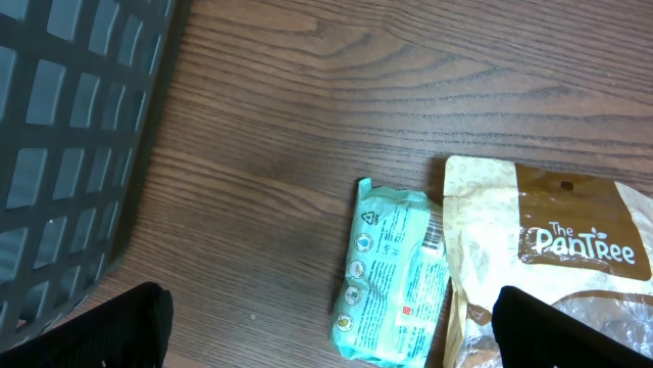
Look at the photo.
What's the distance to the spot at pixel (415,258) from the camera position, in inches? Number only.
8.9
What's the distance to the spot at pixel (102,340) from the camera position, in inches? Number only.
2.8
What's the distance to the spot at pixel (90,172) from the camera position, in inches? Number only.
7.0
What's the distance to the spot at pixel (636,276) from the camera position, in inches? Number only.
7.2
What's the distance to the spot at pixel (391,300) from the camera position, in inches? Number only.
8.9
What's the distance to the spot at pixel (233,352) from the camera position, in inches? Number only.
10.5
